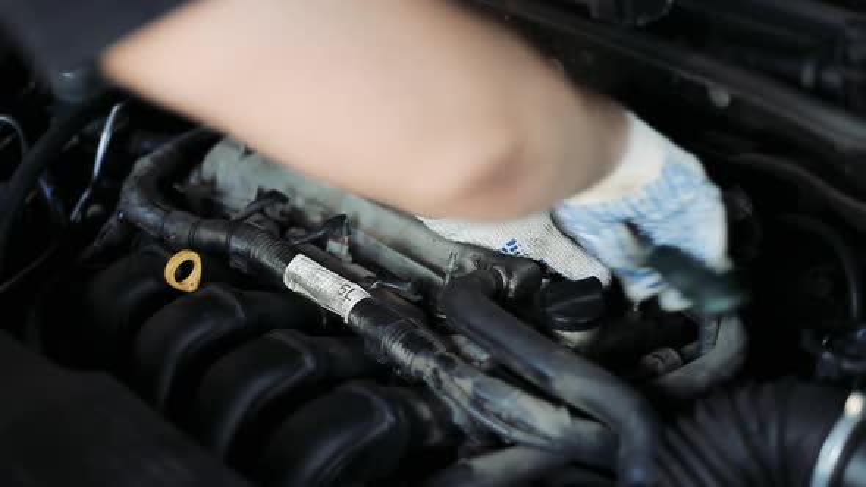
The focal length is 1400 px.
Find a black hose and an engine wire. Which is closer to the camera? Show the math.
Black hose: at (361, 319), depth ≈ 100.6 cm
Engine wire: at (97, 162), depth ≈ 129.6 cm
Compare the depths: 100.6 < 129.6
Closer to the camera: black hose
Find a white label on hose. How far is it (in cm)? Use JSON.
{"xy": [323, 286], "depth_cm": 105.1}
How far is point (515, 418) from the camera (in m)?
0.91
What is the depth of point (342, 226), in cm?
112.7
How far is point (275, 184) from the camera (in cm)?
124.1
